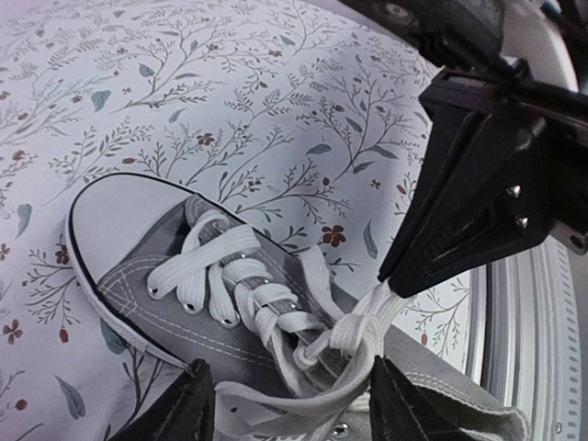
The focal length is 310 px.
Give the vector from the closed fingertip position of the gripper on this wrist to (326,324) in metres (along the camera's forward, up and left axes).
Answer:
(0.018, 0.011, -0.013)

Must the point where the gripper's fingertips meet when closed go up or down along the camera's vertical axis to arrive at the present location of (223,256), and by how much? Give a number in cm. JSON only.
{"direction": "up", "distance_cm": 3.6}

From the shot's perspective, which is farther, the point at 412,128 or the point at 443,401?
the point at 412,128

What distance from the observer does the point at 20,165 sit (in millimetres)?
177

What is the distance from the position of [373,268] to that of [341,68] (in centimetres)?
26.9

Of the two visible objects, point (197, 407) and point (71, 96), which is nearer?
point (197, 407)

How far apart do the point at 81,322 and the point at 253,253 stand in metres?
0.11

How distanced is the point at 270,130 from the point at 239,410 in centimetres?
21.0

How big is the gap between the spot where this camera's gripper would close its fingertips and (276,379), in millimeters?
26

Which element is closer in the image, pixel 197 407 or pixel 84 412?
pixel 197 407

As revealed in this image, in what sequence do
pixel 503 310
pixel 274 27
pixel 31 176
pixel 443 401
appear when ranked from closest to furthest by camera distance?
pixel 443 401 < pixel 31 176 < pixel 503 310 < pixel 274 27

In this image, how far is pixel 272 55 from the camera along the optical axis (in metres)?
0.34

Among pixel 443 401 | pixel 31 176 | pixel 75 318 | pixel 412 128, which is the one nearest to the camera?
pixel 443 401

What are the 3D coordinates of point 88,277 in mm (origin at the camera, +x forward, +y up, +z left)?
(124, -28, 95)

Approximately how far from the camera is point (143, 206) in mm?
140

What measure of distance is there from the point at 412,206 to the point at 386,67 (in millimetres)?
362

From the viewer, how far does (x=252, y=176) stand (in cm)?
22.4

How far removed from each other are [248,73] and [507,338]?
1.134 ft

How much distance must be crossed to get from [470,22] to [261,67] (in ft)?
0.94

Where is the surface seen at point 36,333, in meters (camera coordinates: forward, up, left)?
(0.125, -0.065, 0.141)

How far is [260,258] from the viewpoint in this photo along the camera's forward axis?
13.3cm

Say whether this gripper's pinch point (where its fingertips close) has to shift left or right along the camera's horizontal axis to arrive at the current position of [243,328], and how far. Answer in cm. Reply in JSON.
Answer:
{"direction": "left", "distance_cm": 2.0}

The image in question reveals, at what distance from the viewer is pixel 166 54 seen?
294mm

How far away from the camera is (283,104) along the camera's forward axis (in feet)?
0.93

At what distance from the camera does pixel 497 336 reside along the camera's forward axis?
197 mm

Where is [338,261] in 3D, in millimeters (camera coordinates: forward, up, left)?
(202, -30, -31)

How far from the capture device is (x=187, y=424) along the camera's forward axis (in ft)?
0.23
